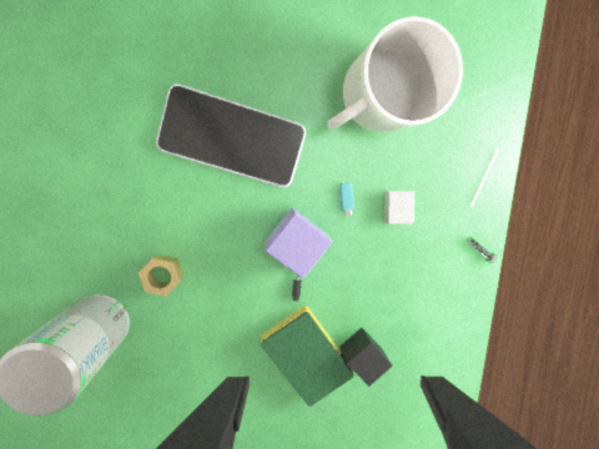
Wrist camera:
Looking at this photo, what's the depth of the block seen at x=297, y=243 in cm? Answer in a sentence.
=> I'd say 38.3 cm.
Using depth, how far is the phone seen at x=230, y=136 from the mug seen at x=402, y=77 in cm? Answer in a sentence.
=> My estimate is 20.1 cm.
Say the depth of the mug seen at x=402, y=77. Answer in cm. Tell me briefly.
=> 41.0 cm or so.
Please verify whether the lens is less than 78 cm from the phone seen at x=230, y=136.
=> Yep
